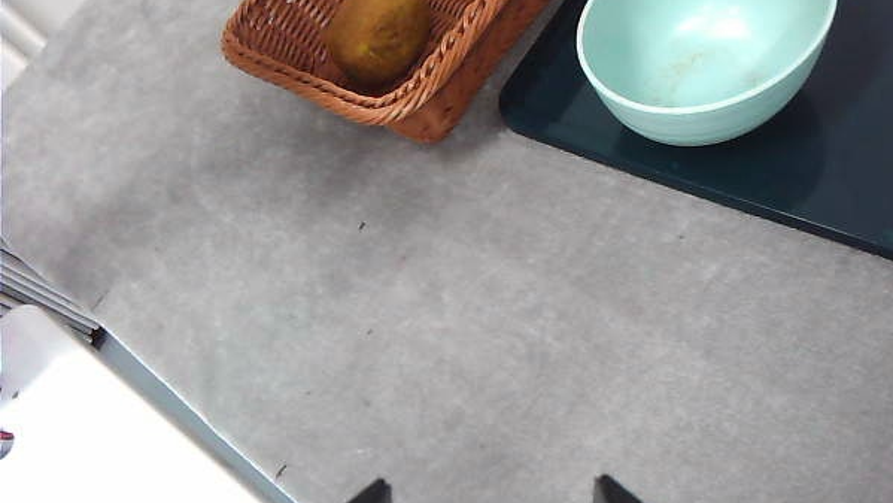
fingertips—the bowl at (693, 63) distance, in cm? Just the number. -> 33.0
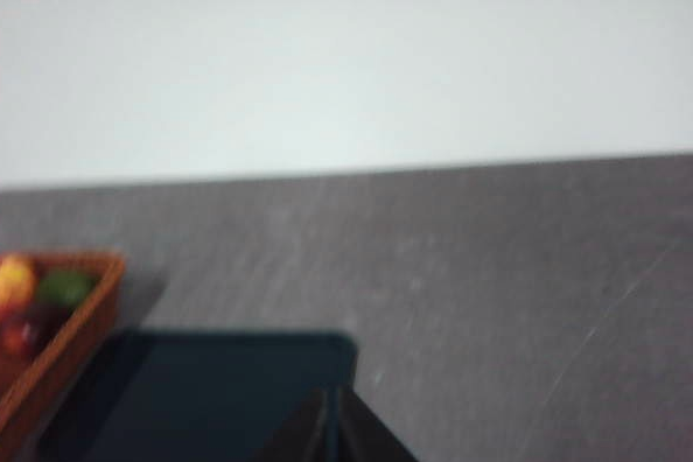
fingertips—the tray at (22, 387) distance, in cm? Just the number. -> 41.4
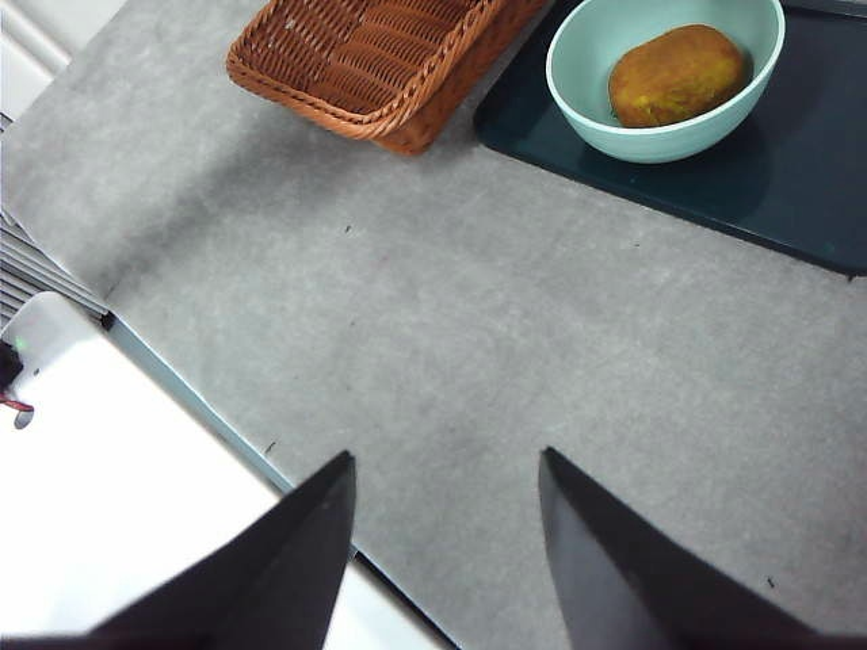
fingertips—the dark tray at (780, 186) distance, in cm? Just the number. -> 28.7
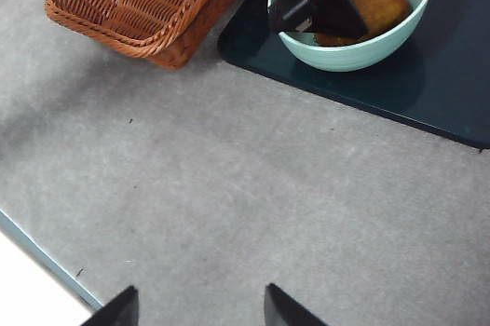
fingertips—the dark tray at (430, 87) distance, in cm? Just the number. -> 28.7
